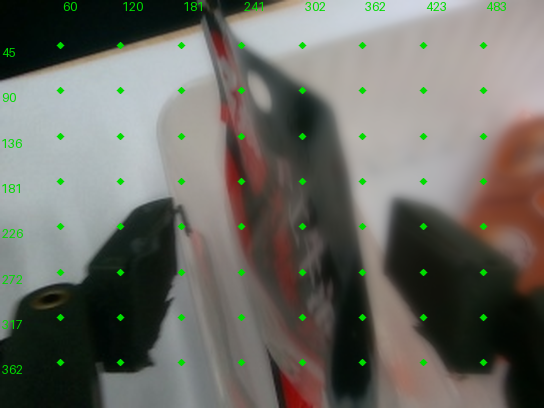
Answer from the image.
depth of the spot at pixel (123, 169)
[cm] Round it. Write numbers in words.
Twenty-four centimetres.
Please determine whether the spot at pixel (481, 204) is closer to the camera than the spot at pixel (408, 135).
Yes.
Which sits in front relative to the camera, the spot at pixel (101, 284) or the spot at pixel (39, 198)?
The spot at pixel (101, 284).
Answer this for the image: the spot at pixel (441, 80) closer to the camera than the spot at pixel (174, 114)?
No.
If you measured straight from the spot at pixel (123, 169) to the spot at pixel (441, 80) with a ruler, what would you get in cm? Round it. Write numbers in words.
Twenty centimetres.
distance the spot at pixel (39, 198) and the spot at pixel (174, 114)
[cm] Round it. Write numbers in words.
Fifteen centimetres.
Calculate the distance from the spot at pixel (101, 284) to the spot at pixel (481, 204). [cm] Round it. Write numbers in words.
Eighteen centimetres.
